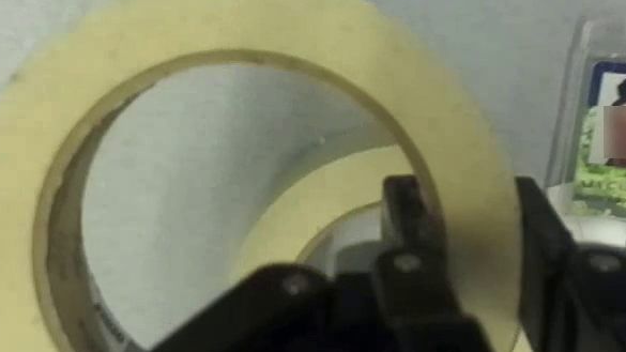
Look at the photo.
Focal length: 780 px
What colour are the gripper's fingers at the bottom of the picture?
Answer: Black
Say whether the point at (149, 178) sits closer to the lens than the masking tape at (244, 16) does. Reply YES or NO.
Answer: NO
How far apart, point to point, are the masking tape at (244, 16) and the point at (149, 178) (cm)? Round it. Just the number.
Answer: 14
What's the distance from my viewpoint to the point at (320, 246) (cm)? Round it. Just the number.
Answer: 28
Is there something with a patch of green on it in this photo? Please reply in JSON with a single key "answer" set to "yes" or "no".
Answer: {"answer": "yes"}
Where along the depth axis is the point at (452, 181), counting from the camera (cm)? Round it. Just the number.
Answer: 15
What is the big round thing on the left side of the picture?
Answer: It is a roll of tape.
